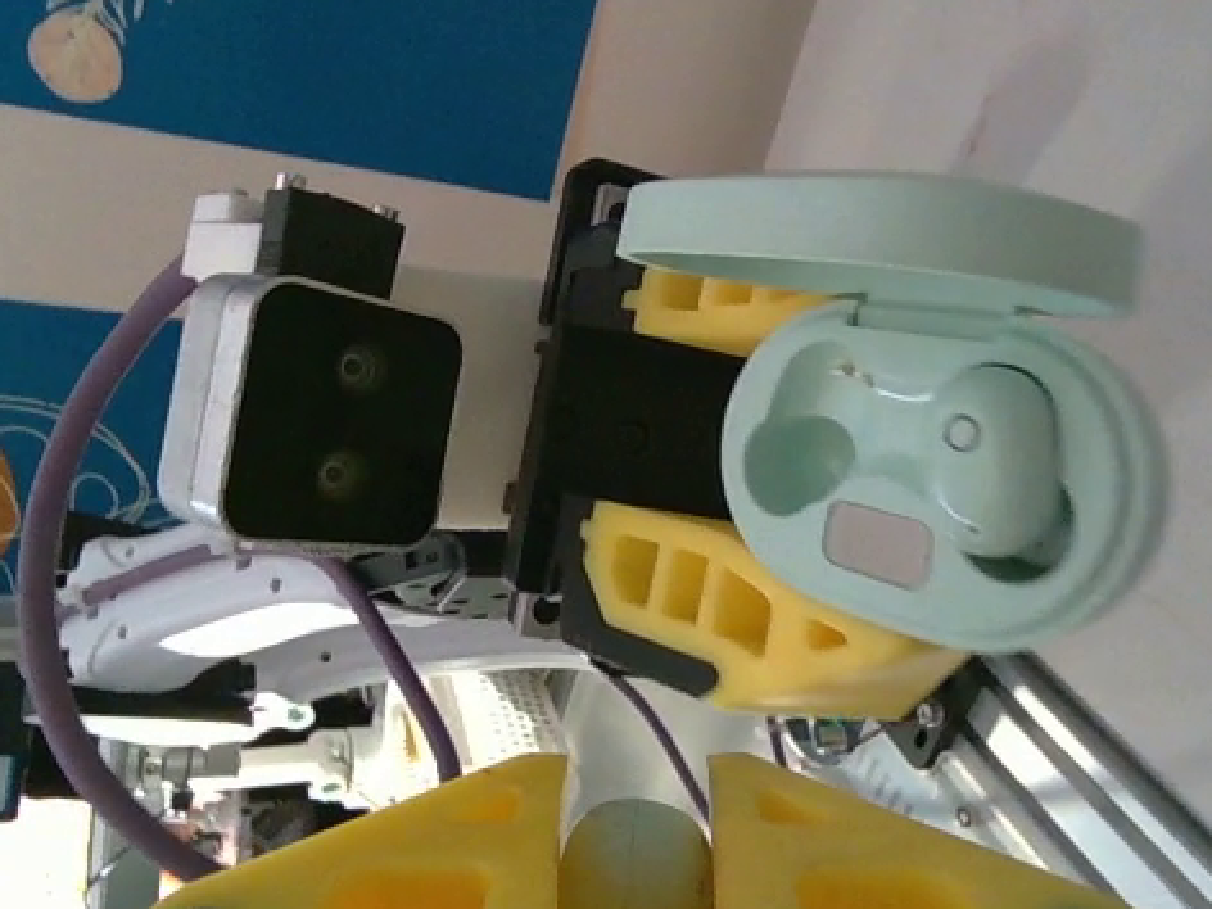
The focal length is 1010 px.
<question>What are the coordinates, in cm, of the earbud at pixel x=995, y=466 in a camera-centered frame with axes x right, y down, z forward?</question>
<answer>(4.0, 0.3, 10.9)</answer>
